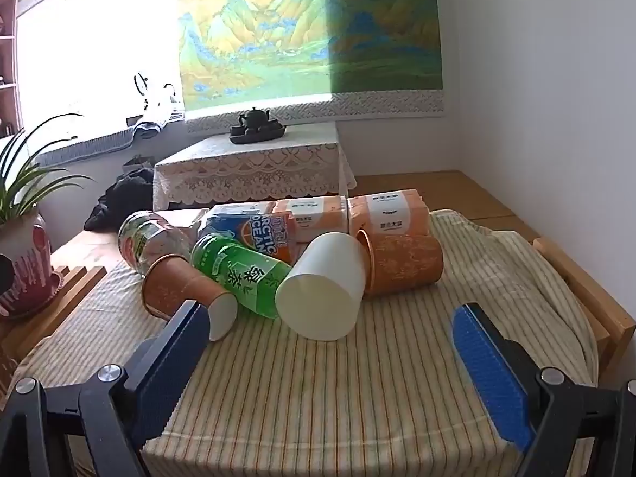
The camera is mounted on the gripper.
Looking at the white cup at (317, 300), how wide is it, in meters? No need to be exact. 0.07 meters
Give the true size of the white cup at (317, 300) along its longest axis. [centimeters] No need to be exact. 11 centimeters
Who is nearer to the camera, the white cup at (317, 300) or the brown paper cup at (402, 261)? The white cup
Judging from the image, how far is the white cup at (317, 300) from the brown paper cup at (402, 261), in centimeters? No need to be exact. 10 centimeters
